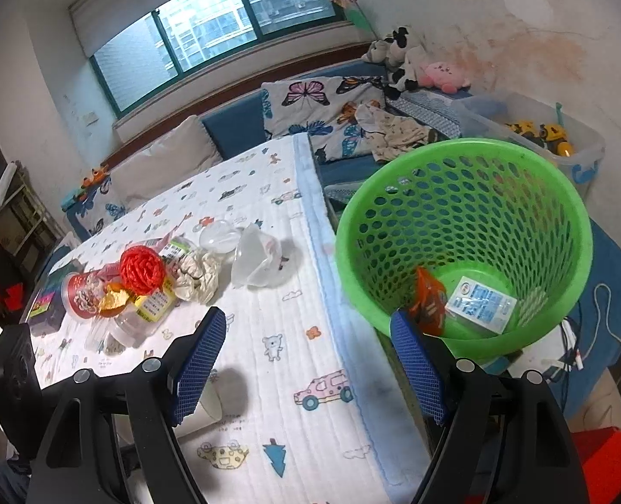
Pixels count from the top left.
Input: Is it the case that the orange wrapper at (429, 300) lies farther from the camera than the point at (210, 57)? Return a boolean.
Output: False
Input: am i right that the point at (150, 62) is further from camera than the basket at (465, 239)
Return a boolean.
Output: True
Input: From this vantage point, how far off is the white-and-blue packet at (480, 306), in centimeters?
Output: About 34 centimeters.
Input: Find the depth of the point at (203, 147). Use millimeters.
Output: About 1145 millimeters.
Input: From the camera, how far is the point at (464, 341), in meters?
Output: About 0.16 meters.
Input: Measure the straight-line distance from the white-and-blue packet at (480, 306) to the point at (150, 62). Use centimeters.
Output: About 247 centimeters.
